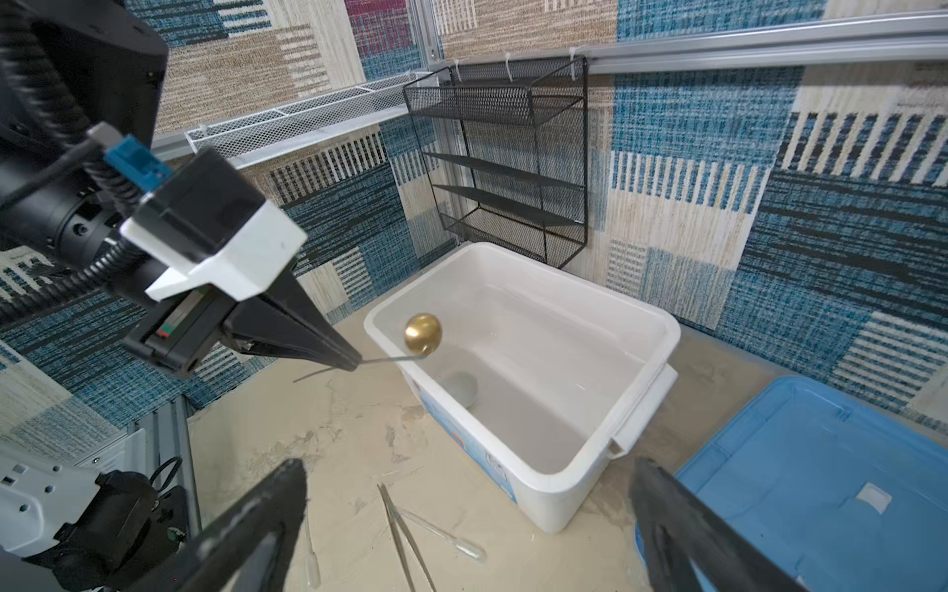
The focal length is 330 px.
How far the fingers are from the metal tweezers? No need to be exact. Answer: Distance from the fingertips to the metal tweezers: 397 millimeters.
